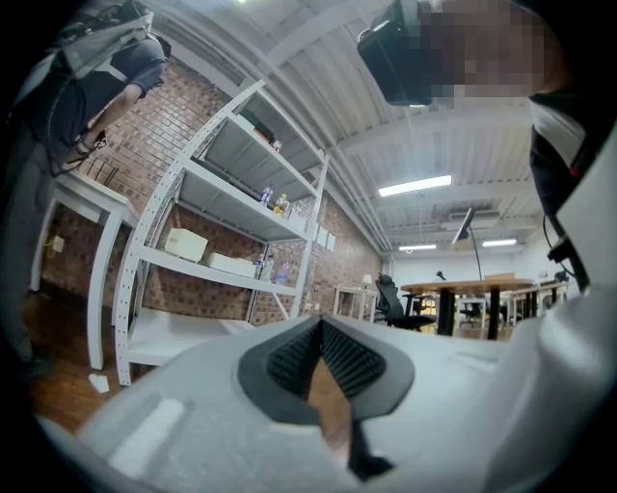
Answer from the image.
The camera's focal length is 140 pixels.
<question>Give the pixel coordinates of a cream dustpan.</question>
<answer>I can't find the cream dustpan in this picture.</answer>
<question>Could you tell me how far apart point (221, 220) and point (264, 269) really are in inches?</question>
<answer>22.2 inches</answer>
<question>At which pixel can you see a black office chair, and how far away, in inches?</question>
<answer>(391, 300), 65.9 inches</answer>
